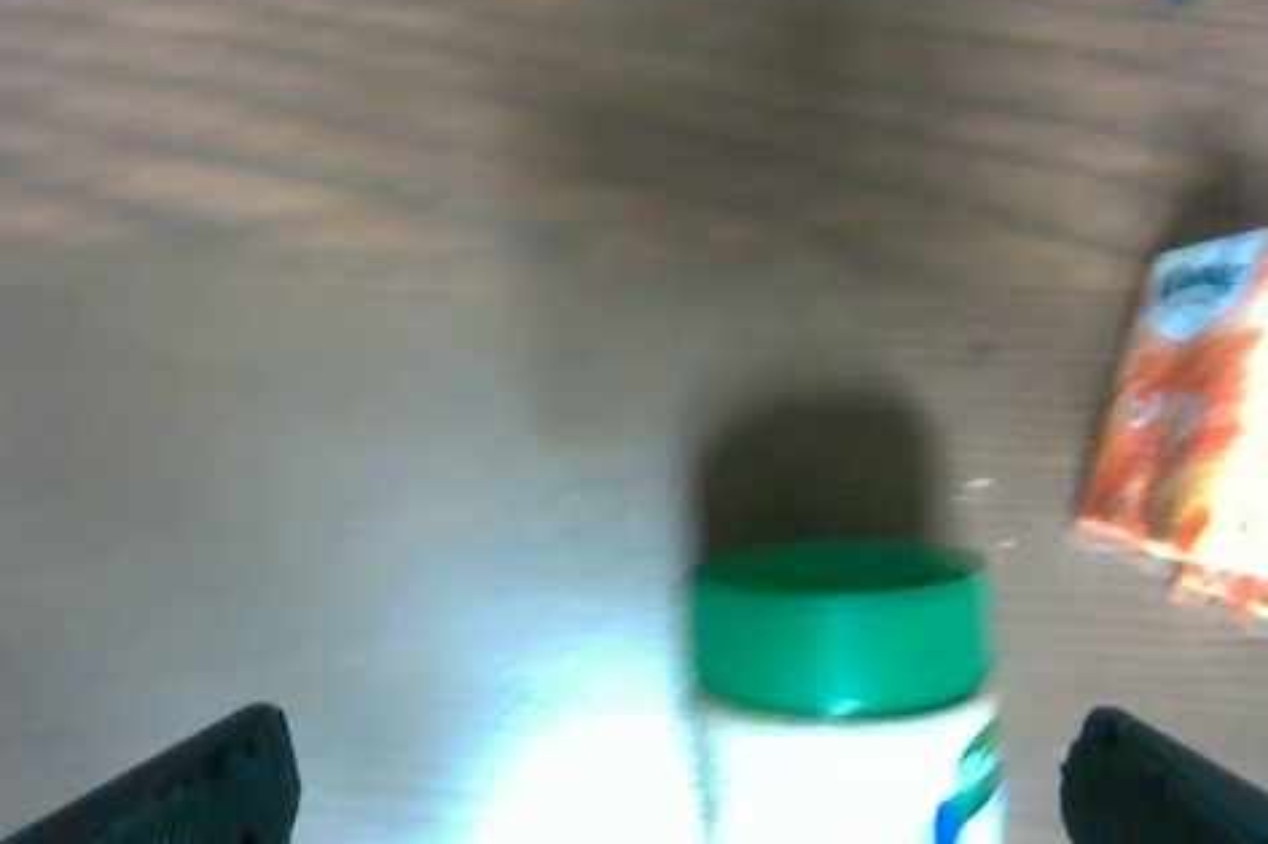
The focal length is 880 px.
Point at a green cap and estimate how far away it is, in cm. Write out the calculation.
Location: (836, 622)
Edge pixels: (694, 628), (989, 628)
Size in the image = 989 - 694 = 295 px
Real size ~ 5.9 cm
Distance = focal length * real size / size in the image = 880 * 5.9 / 295 = 17.6 cm
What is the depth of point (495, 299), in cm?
21.6
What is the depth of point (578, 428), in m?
0.218
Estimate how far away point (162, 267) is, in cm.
21.1
